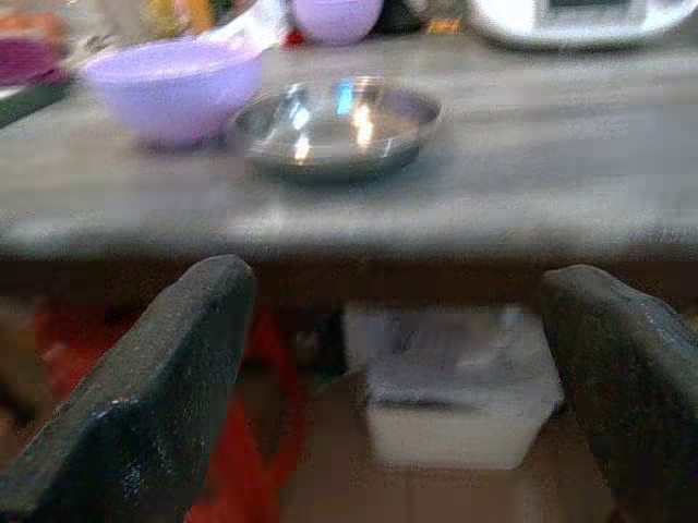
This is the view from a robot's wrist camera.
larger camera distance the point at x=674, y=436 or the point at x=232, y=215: the point at x=232, y=215
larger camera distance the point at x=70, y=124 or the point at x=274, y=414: the point at x=274, y=414
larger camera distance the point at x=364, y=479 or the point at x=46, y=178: the point at x=364, y=479
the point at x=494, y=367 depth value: 74 centimetres
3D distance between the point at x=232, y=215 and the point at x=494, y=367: 61 centimetres
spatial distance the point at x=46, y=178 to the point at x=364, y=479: 76 centimetres
